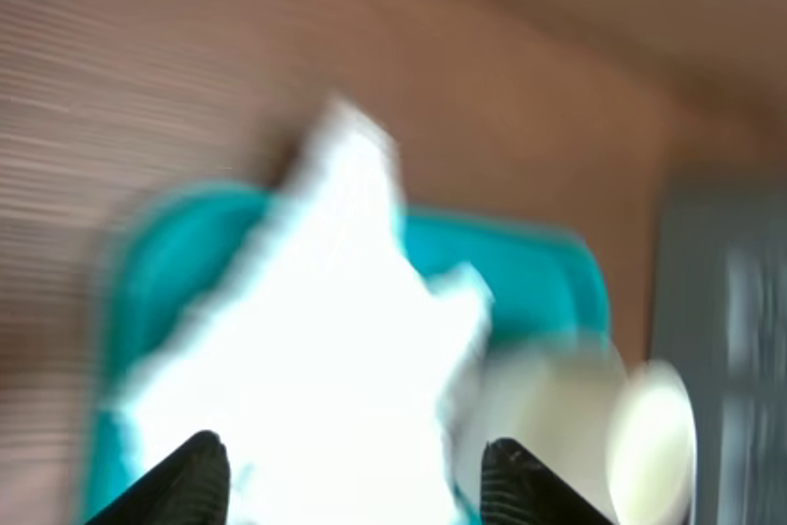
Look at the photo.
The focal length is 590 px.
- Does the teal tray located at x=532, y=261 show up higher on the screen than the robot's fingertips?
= yes
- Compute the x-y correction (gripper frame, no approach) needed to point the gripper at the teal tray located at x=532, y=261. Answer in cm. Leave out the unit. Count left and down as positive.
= (-10.6, 8.8)
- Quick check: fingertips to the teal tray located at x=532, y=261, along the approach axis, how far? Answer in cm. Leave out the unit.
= 24.5
